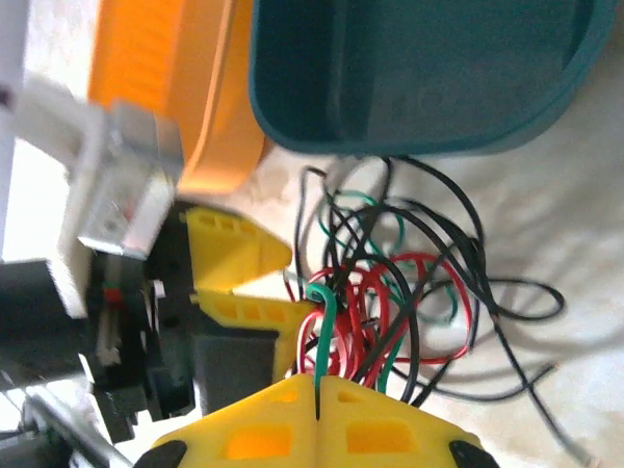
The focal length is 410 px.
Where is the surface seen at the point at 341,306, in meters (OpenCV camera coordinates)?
(0.015, 0.036, 0.205)

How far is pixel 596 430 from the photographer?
18.0cm

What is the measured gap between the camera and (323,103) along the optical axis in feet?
0.861

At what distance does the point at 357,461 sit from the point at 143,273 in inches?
5.36

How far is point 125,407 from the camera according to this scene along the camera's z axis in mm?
161

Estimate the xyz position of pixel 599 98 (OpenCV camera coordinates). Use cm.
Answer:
(13.2, -6.2, 18.7)

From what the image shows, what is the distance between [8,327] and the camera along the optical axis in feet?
0.512

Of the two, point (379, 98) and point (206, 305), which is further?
point (379, 98)

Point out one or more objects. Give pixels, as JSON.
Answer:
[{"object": "cables", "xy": [381, 290]}]

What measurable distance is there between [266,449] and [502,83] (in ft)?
0.680

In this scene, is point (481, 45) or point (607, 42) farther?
point (481, 45)

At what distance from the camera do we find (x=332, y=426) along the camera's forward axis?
6.7 cm

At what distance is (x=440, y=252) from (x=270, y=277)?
125 mm

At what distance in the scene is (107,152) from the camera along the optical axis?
123 mm

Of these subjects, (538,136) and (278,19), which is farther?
(278,19)

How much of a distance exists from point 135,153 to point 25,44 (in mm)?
646

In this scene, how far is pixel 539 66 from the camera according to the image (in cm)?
19.9

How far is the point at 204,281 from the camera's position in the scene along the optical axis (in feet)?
0.740
